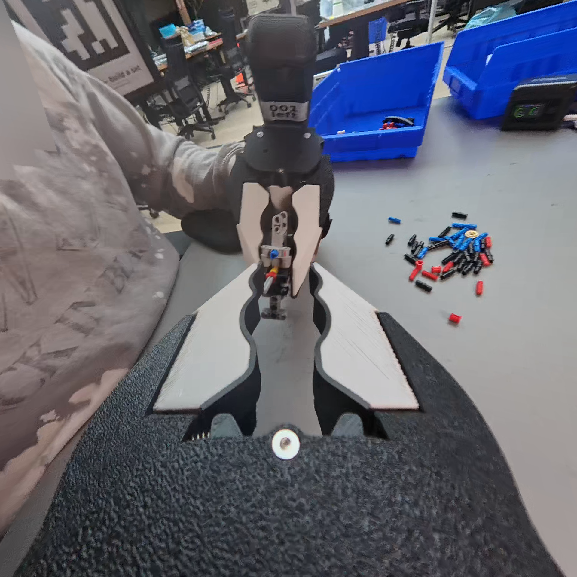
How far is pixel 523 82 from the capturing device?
0.369 meters

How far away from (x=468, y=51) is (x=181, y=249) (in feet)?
2.363

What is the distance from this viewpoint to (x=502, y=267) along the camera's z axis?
0.239m

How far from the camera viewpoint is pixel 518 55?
371 millimetres

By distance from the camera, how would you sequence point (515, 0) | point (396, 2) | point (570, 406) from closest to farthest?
point (570, 406) → point (515, 0) → point (396, 2)

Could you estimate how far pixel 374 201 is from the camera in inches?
14.21

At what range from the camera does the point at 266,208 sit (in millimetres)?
217

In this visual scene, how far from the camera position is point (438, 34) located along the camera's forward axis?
3.994 meters

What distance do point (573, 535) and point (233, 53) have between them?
5.072 m

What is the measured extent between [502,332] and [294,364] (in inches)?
6.96

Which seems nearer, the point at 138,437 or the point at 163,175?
the point at 138,437

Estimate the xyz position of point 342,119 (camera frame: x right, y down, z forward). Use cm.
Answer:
(13.6, -42.6, 61.0)

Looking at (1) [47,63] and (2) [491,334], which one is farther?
(1) [47,63]

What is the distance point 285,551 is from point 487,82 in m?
0.627

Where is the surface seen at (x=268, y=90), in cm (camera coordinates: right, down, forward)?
(-1.5, -14.7, 18.0)

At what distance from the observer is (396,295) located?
0.807ft

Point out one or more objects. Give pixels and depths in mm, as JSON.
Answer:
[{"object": "single red connector", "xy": [454, 318], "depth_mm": 211}]

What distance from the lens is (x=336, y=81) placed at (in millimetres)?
550
